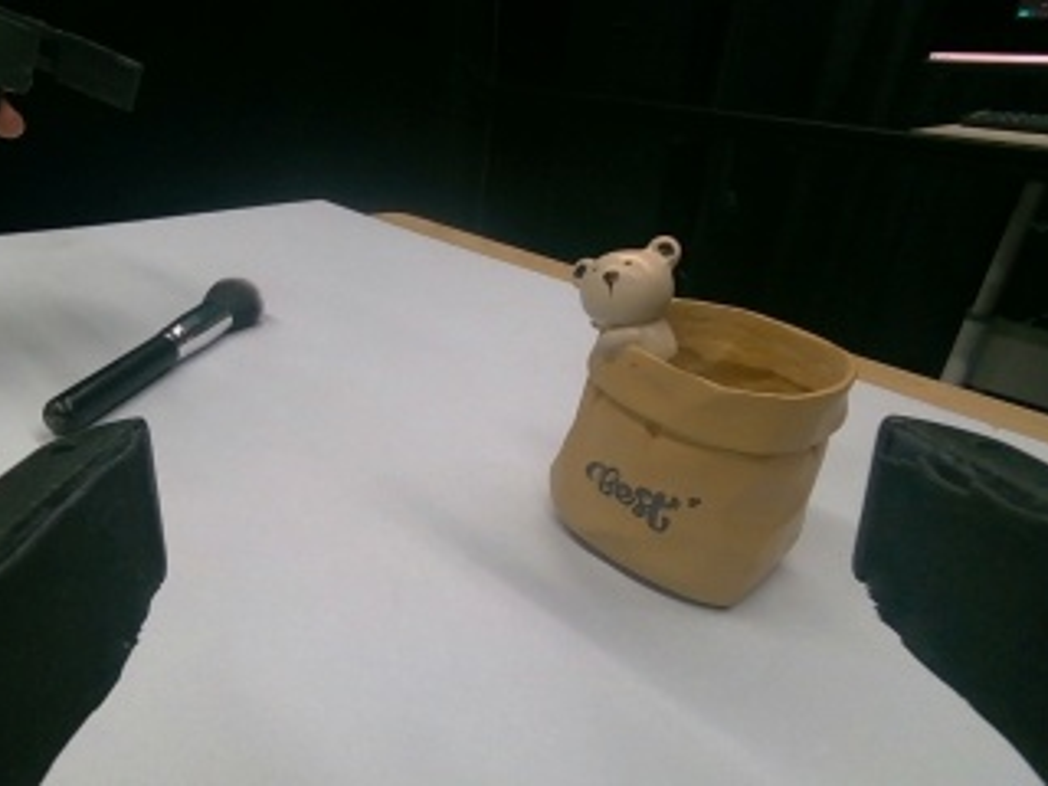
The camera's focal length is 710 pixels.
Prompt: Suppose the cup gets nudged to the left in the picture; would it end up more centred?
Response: yes

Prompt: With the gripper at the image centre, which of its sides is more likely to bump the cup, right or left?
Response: right

